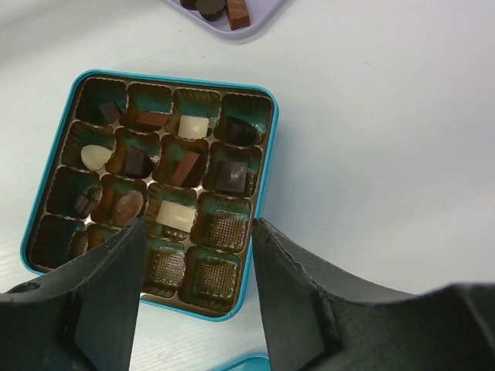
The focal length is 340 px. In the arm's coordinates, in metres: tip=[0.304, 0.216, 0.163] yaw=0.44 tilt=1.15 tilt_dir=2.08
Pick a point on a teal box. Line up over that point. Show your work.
Teal box: pixel (199, 256)
Where the gripper would land: (223, 248)
Gap right in the image ≈ -0.021 m
Gap up in the image ≈ -0.007 m
Image right, in the arm's axes = (cos(yaw), sin(yaw)) = (cos(0.44), sin(0.44)) = (0.905, 0.426)
Image up, in the arm's axes = (-sin(yaw), cos(yaw)) = (-0.426, 0.905)
Move = gap right × image right + gap up × image up = -0.021 × (0.905, 0.426) + (-0.007) × (-0.426, 0.905) = (-0.016, -0.015) m
Target = tip + move = (0.304, 0.216) + (-0.016, -0.015) = (0.288, 0.201) m
Distance to move = √((-0.016)² + (-0.015)²) = 0.022 m
Lined up already (within 0.02 m)? 0.022 ≥ 0.02, so no
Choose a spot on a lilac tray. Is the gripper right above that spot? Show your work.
Lilac tray: pixel (224, 32)
Where the gripper would land: (223, 248)
Gap right in the image ≈ 0.003 m
Gap up in the image ≈ 0.218 m
Image right, in the arm's axes = (cos(yaw), sin(yaw)) = (cos(0.44), sin(0.44)) = (0.905, 0.426)
Image up, in the arm's axes = (-sin(yaw), cos(yaw)) = (-0.426, 0.905)
Move = gap right × image right + gap up × image up = 0.003 × (0.905, 0.426) + 0.218 × (-0.426, 0.905) = (-0.090, 0.199) m
Target = tip + move = (0.304, 0.216) + (-0.090, 0.199) = (0.214, 0.415) m
Distance to move = √((-0.090)² + 0.199²) = 0.218 m
Lined up (within 0.02 m)? 0.218 ≥ 0.02, so no
